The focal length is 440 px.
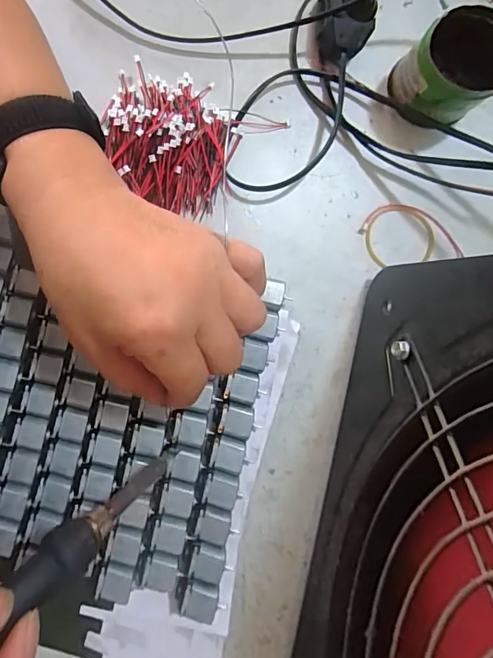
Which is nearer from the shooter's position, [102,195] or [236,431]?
[102,195]

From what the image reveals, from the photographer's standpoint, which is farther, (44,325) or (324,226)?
(324,226)

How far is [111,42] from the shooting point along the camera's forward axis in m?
0.28

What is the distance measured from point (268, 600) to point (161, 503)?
0.09 m

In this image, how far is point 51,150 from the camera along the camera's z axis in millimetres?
179

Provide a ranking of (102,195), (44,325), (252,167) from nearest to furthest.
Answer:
(102,195) < (44,325) < (252,167)

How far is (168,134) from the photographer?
25.7 centimetres

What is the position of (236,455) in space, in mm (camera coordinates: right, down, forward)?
(-9, 69, 282)

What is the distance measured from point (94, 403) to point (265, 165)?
7.60 inches

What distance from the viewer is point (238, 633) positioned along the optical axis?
0.30 m

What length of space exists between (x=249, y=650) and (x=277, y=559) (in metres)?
0.05

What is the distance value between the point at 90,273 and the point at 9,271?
0.12 metres

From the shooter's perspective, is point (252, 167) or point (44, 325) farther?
point (252, 167)

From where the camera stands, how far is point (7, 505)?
10.49 inches

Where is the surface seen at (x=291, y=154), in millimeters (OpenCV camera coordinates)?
(31, -124, 299)

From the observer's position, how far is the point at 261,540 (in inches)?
12.07

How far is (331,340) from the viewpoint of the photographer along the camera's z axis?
30.6 centimetres

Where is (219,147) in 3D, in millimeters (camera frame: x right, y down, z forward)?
(-18, -124, 281)

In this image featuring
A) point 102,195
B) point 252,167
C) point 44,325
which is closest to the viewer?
point 102,195

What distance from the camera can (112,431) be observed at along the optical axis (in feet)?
0.89

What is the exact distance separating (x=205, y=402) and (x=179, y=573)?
97 millimetres

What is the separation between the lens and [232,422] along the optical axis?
11.09 inches

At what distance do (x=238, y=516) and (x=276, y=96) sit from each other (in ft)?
0.90
